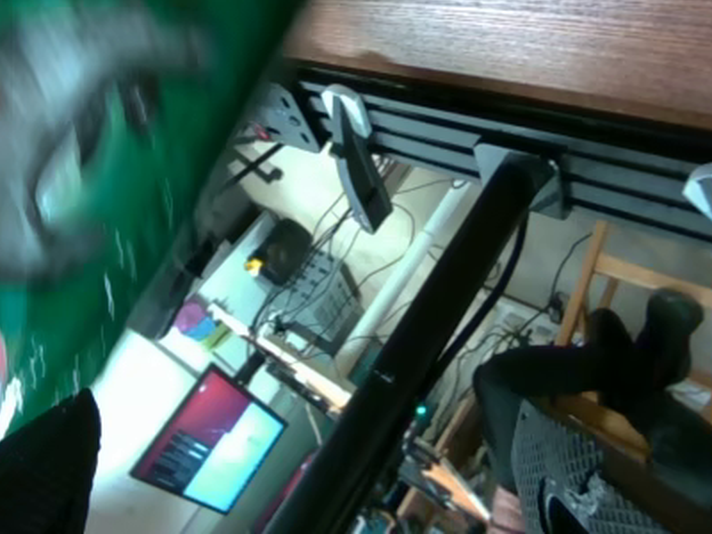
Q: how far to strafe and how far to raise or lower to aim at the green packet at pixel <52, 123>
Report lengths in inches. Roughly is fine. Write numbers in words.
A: Three inches to the left, one inch up.
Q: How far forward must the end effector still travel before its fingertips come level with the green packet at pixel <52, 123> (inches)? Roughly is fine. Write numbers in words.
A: Three inches.
